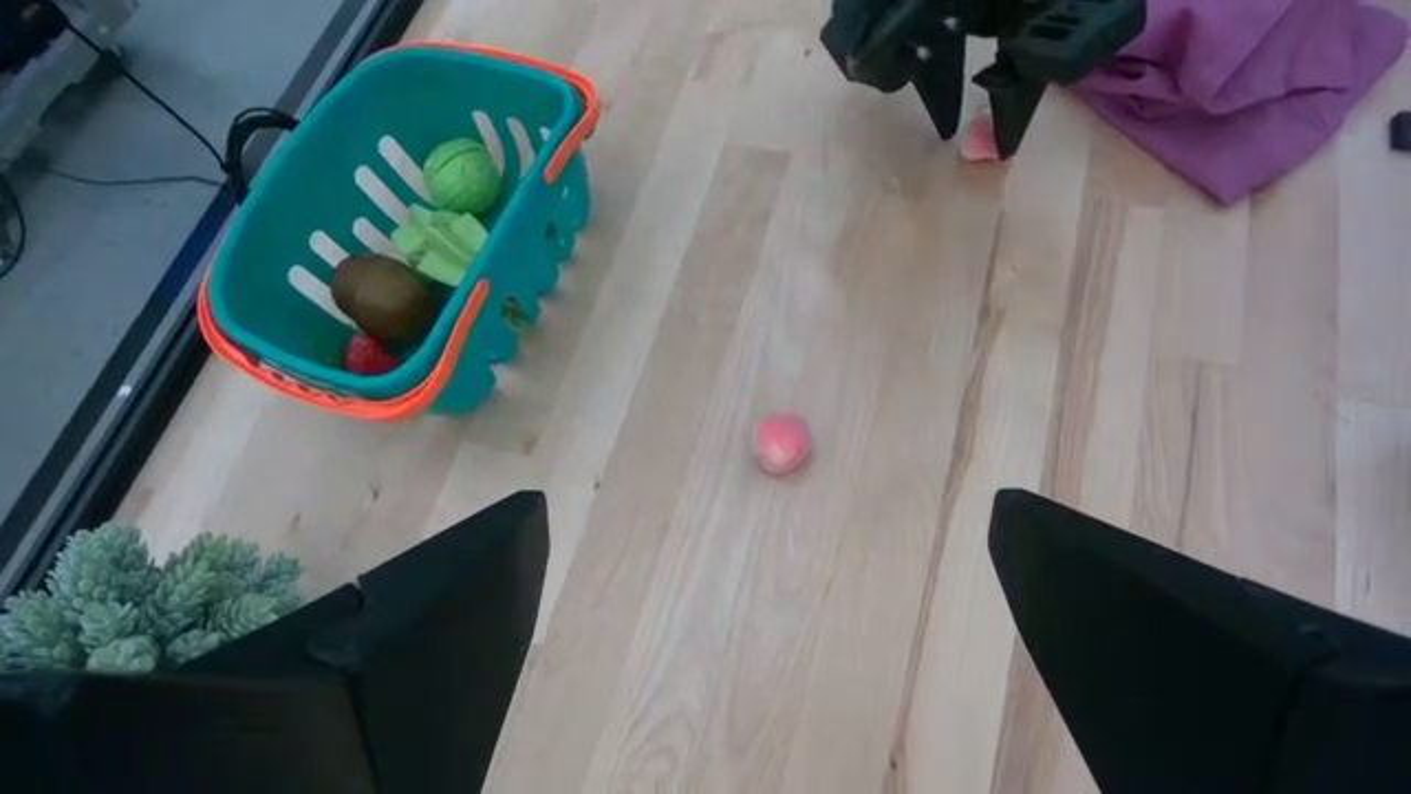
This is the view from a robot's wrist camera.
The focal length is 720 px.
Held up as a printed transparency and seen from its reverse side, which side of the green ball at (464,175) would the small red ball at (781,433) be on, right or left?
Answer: Left.
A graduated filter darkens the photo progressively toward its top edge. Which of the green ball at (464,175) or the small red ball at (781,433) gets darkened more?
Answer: The green ball.
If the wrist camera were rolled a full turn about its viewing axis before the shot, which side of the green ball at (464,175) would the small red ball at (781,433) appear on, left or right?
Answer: Right.
